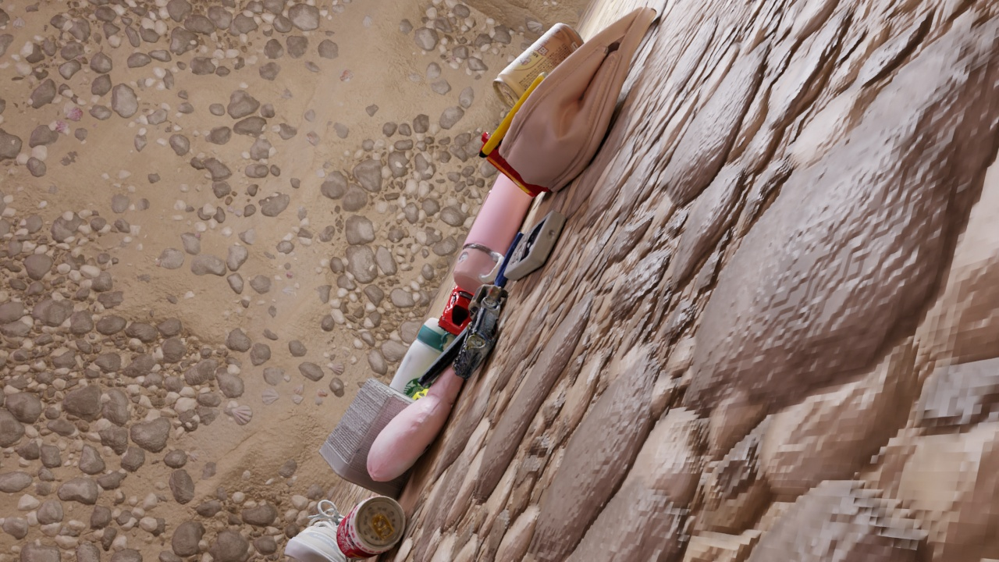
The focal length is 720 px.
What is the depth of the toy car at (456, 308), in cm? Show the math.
Opposite edges: (467, 291), (449, 333)
Physical size across the line of sight ≈ 6.7 cm
Apparent size = √((467 − 449)² + (333 − 291)²) = 46 px
Distance from the camera = focal length × physical size ÷ apparent size = 720 × 6.7 ÷ 46 = 104.9 cm
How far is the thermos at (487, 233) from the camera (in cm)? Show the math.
Opposite edges: (515, 185), (463, 290)
Physical size across the line of sight ≈ 17.7 cm
Apparent size = √((515 − 463)² + (290 − 185)²) = 117 px
Distance from the camera = focal length × physical size ÷ apparent size = 720 × 17.7 ÷ 117 = 108.9 cm
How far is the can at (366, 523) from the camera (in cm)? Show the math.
Opposite edges: (337, 527), (405, 527)
Physical size across the line of sight ≈ 7.0 cm
Apparent size = 405 − 337 = 68 px
Distance from the camera = focal length × physical size ÷ apparent size = 720 × 7.0 ÷ 68 = 74.1 cm
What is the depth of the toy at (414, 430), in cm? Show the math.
Opposite edges: (460, 378), (369, 477)
Physical size across the line of sight ≈ 15.3 cm
Apparent size = √((460 − 369)² + (477 − 378)²) = 134 px
Distance from the camera = focal length × physical size ÷ apparent size = 720 × 15.3 ÷ 134 = 82.2 cm
